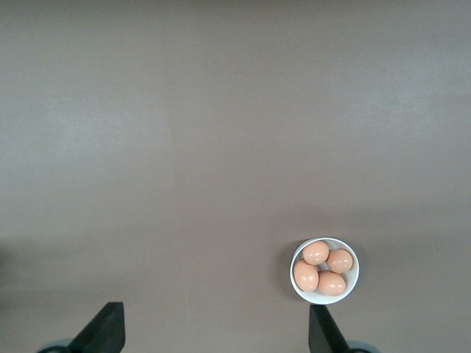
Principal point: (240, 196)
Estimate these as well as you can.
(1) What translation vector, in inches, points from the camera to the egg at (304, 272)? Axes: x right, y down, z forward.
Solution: (4.3, 5.1, 21.0)
